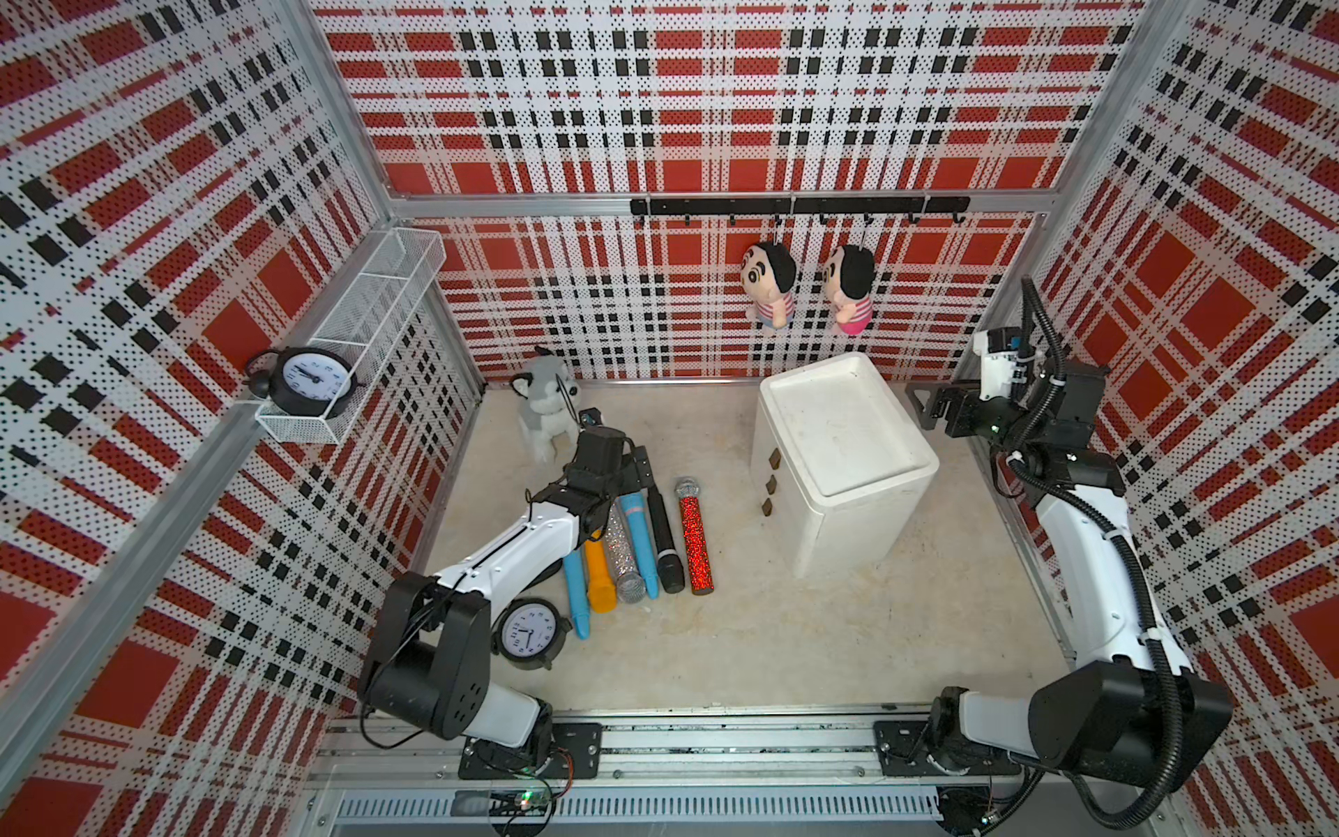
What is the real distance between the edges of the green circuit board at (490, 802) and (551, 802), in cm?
10.7
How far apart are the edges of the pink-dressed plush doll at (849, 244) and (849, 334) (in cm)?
17.0
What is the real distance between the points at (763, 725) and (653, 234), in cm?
87.7
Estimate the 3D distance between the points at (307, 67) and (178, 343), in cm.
46.4
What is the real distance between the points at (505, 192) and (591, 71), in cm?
25.8
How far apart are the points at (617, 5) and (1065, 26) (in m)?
0.644
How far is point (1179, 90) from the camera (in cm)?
71.1
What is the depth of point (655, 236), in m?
0.988
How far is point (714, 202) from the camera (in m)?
0.906
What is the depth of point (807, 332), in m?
1.196
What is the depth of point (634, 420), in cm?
116.4
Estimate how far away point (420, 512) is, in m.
1.044
